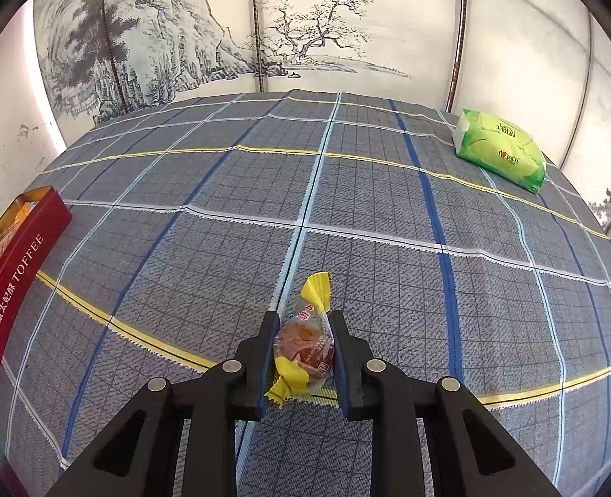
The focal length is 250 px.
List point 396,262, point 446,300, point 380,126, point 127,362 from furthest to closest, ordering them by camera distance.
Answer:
point 380,126, point 396,262, point 446,300, point 127,362

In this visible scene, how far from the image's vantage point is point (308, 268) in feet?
0.501

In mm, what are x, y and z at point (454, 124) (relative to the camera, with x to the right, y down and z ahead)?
(276, -230, 361)

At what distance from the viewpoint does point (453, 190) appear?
0.212 metres

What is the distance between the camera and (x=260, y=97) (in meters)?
0.423

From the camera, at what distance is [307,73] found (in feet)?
1.694

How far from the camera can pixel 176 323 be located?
12.7 centimetres

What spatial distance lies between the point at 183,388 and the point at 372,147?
282 mm

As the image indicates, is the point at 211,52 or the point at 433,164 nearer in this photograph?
the point at 433,164

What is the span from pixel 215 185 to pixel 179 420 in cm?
19.7

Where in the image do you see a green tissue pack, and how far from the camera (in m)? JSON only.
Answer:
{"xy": [500, 149], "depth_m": 0.219}

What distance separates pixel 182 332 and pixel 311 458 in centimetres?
9.6

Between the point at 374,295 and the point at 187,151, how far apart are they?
10.84 inches

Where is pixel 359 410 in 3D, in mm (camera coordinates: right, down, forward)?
(16, 47, 60)

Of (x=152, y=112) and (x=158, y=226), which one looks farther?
(x=152, y=112)

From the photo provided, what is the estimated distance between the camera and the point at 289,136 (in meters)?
0.282

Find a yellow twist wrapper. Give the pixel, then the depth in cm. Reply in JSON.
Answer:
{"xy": [306, 339], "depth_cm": 9.2}

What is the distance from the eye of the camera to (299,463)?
0.081 m

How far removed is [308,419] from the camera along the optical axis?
0.096 m
